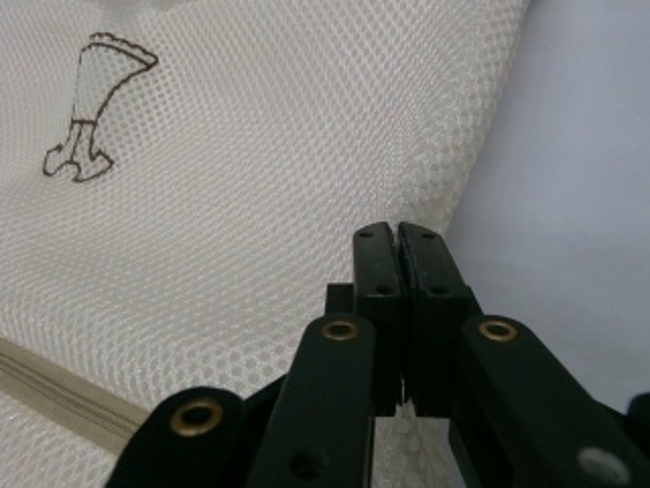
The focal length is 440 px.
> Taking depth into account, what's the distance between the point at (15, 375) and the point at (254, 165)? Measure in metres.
Roughly 0.112 metres in a straight line.
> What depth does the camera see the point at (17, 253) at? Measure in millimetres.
I'd estimate 191 millimetres.
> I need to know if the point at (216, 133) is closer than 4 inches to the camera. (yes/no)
No
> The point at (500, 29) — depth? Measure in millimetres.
Depth: 133 millimetres.
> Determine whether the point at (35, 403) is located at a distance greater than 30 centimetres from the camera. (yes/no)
No
